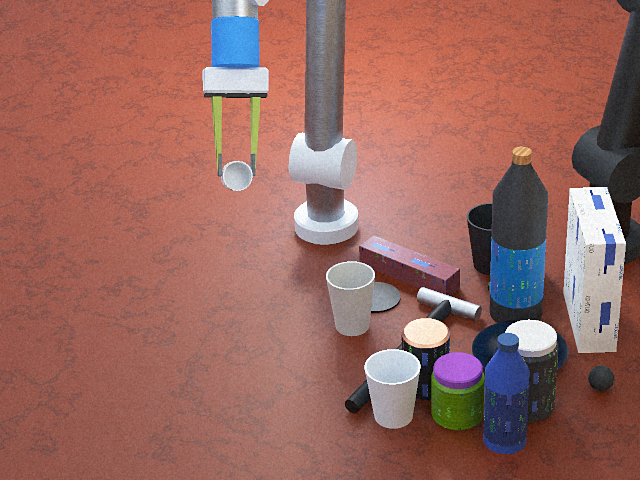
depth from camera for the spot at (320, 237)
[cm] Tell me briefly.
Around 250 cm.
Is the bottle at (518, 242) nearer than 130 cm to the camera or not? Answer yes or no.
No
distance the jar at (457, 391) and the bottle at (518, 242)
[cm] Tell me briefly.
I get 29 cm.
